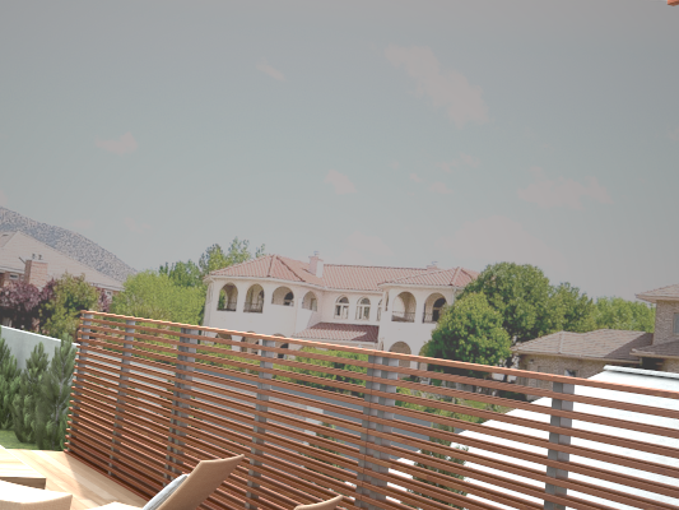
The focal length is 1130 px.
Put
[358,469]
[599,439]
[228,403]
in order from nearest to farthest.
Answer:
[599,439] → [358,469] → [228,403]

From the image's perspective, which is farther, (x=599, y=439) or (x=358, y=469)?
(x=358, y=469)

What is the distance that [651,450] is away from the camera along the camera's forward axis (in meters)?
5.26

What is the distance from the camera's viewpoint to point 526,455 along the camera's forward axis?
19.8ft

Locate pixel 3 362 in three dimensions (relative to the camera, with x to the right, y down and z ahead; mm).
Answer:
(-6745, 2154, 22408)

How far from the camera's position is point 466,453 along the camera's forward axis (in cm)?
664

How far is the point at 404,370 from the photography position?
719cm

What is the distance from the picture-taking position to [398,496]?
7087 millimetres

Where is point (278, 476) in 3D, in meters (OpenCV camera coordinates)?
(-0.47, 1.66, 8.59)

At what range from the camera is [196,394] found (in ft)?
33.5

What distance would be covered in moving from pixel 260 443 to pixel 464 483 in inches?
112

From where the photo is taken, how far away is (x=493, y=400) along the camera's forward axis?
634cm

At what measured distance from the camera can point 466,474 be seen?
21.3ft

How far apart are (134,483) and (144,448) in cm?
37

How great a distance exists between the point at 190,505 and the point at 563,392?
12.1 ft

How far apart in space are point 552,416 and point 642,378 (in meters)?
12.1

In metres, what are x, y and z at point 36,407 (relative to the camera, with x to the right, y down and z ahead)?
(-4.75, 2.38, 17.57)

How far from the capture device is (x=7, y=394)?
2057 cm

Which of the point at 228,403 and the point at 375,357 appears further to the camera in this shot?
the point at 228,403

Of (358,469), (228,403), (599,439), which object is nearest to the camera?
(599,439)

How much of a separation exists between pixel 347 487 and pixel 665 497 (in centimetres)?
634

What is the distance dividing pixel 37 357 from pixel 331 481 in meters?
12.3

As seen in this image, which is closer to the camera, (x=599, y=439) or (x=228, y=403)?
(x=599, y=439)
